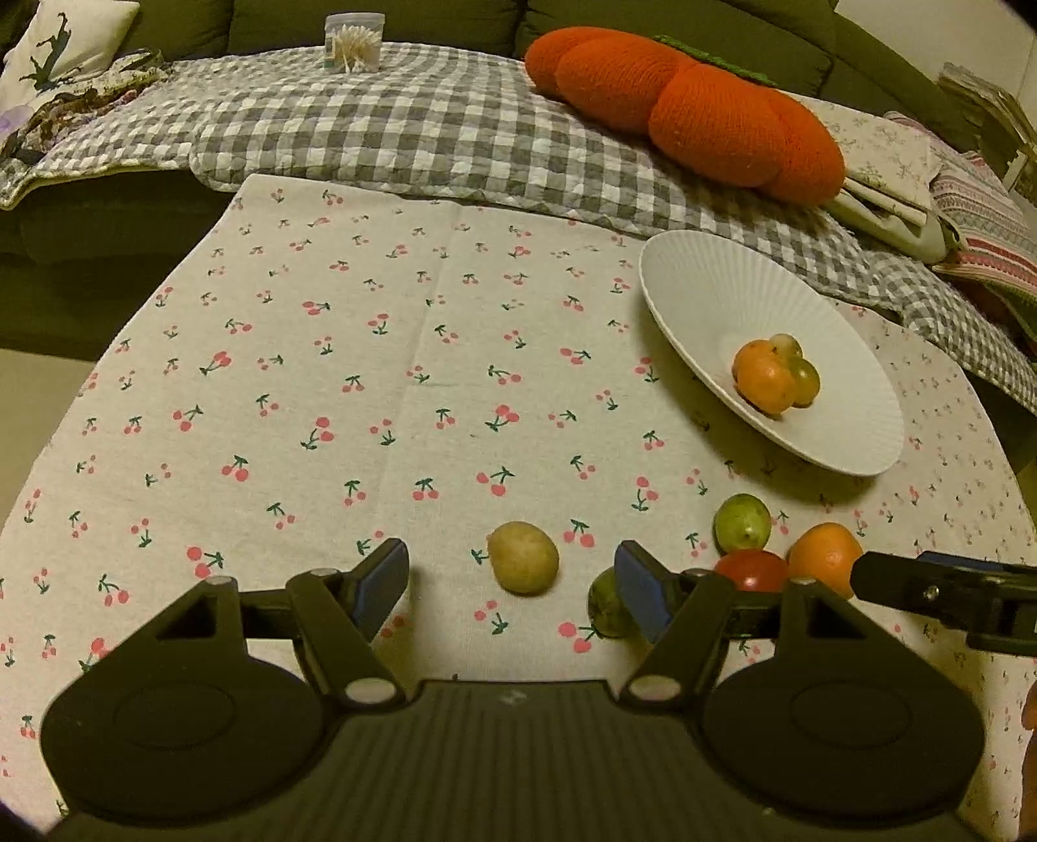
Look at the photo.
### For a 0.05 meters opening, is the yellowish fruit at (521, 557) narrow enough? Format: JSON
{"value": true}

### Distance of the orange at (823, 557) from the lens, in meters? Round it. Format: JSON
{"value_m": 0.18}

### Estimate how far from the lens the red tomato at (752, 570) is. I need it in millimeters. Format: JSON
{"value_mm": 166}

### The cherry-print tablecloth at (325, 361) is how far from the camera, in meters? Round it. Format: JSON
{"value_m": 0.23}

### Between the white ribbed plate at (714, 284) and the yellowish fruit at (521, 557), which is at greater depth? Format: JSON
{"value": "white ribbed plate"}

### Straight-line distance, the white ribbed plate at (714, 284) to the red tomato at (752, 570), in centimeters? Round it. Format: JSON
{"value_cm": 22}

